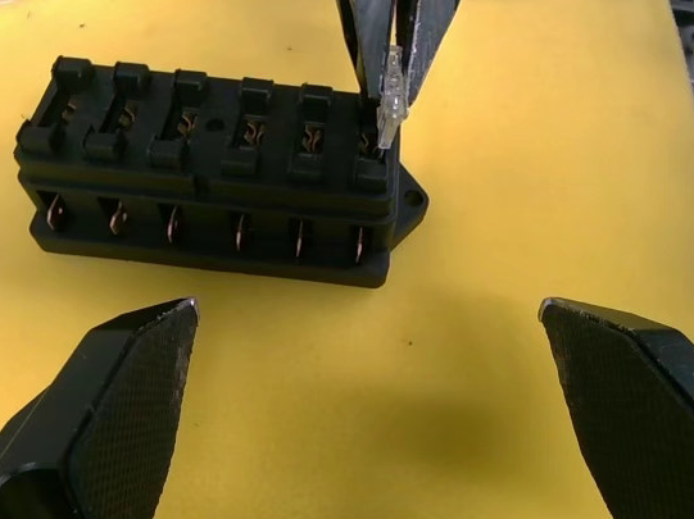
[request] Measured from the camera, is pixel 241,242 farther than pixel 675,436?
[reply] Yes
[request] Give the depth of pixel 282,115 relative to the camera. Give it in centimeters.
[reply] 12.4 cm
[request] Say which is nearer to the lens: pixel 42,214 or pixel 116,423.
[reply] Pixel 116,423
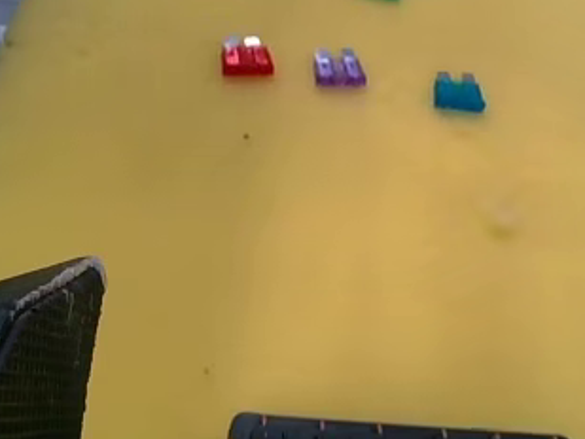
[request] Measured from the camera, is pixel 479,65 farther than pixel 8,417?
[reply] Yes
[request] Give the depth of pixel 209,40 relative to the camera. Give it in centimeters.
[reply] 27.9 cm
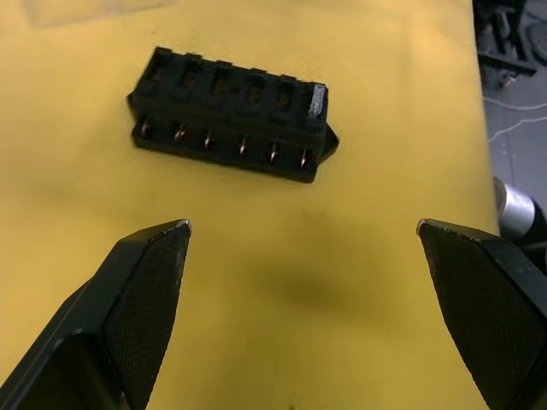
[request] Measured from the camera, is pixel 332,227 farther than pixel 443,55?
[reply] No
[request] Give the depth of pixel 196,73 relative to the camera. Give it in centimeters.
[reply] 15.9 cm
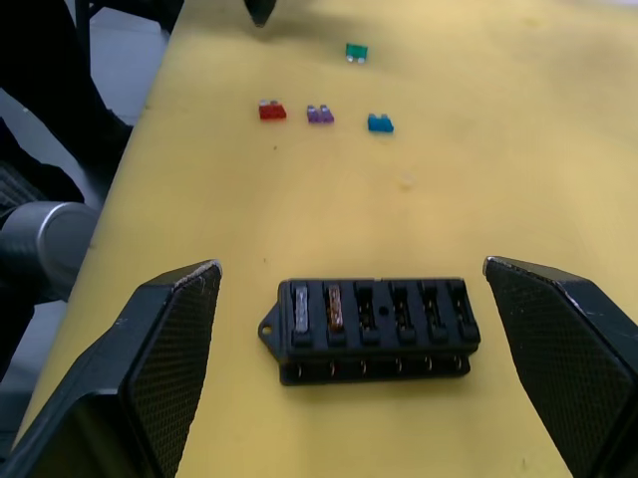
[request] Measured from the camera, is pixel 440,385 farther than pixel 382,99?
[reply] No
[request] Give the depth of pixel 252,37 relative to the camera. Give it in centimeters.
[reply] 33.0 cm
